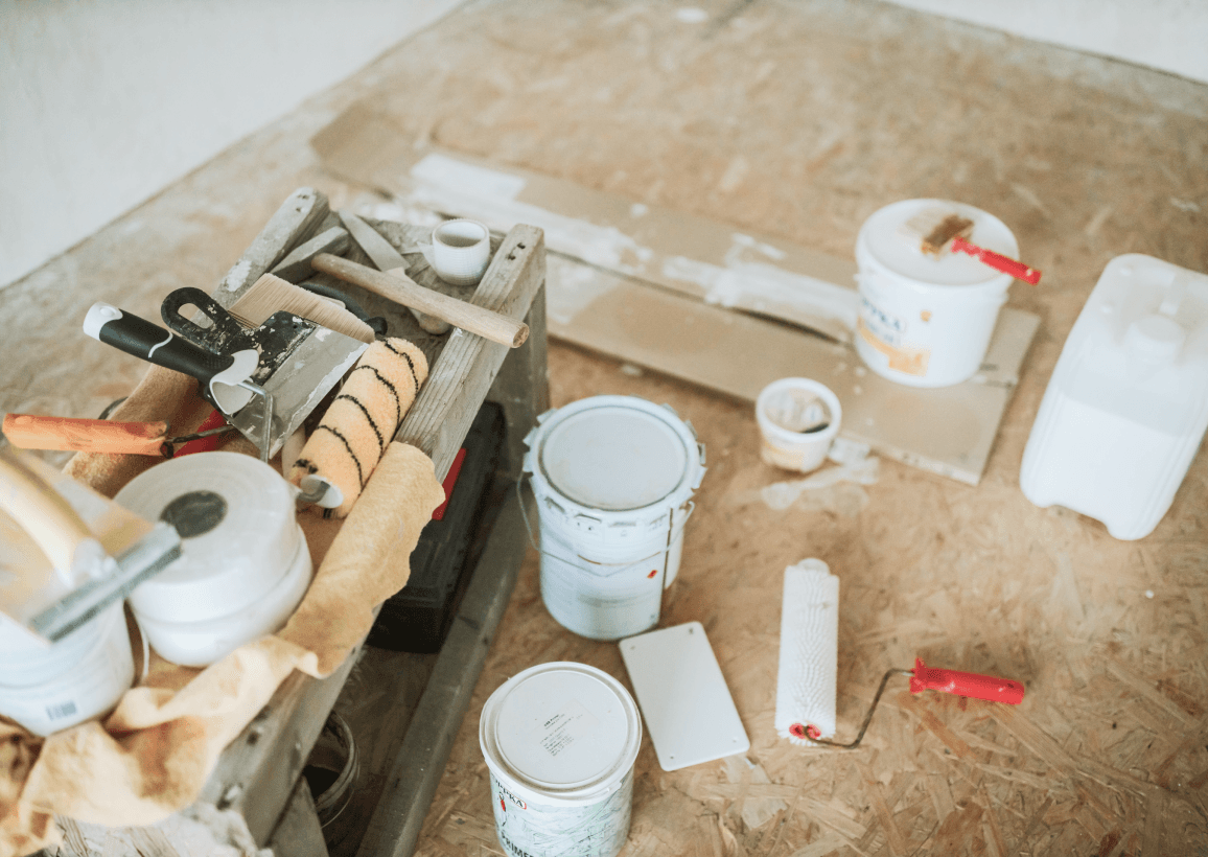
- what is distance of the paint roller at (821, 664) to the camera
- 128cm
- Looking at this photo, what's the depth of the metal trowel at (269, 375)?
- 104cm
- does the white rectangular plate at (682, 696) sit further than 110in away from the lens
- no
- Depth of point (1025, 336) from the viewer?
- 169cm
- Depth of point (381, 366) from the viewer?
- 104cm
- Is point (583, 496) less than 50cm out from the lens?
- no
